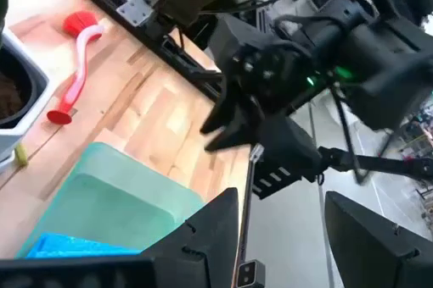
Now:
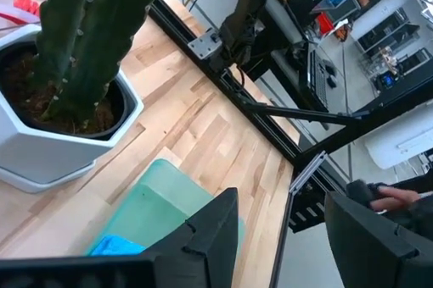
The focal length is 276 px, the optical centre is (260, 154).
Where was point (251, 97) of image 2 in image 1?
[199, 65]
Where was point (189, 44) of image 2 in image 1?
[118, 9]
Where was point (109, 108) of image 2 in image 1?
[13, 90]
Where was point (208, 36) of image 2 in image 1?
[140, 0]
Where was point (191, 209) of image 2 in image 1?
[145, 193]
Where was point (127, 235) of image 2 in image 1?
[71, 229]
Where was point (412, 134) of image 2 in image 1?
hidden
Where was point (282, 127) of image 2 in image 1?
hidden
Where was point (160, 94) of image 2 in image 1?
[90, 70]
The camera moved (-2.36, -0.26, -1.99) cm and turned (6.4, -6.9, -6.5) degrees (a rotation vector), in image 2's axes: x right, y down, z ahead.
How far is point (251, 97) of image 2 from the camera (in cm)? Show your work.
In image 1: (199, 65)
Lens distortion: small
Without the rotation = (199, 65) rotated by (-6.4, 6.9, 6.5) degrees = (243, 95)
Shift in x = 243 − 251 = -8 px, too small to triangulate
Depth ≈ 77.7 cm
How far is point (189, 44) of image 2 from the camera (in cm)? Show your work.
In image 1: (118, 9)
Lens distortion: small
Without the rotation = (118, 9) rotated by (-6.4, 6.9, 6.5) degrees = (177, 40)
Shift in x = 177 − 189 = -12 px
Pixels from centre = 177 − 260 = -83 px
Depth = (focal length × move right − pixels from centre × move ahead) / shift = (276 × (-2.36) − (-83) × (-1.99)) / (-12) = (-651.36 − 165.17) / (-12) = -816.53 / (-12) = 68.0 cm
